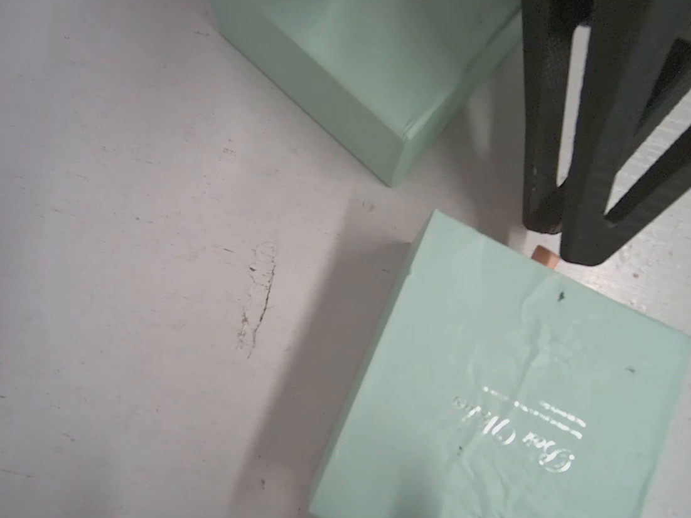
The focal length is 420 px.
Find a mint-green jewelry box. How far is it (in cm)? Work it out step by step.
Position in the image: (501, 429)
Opposite edges: (365, 358), (646, 490)
Size in pixels = sqrt((646 - 365)^2 + (490 - 358)^2) = 310 px
Physical size ≈ 9.0 cm
Distance from the camera = focal length * physical size / size in pixels = 420 * 9.0 / 310 = 12.2 cm
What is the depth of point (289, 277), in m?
0.159
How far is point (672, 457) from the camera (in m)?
0.164
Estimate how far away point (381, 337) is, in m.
0.127
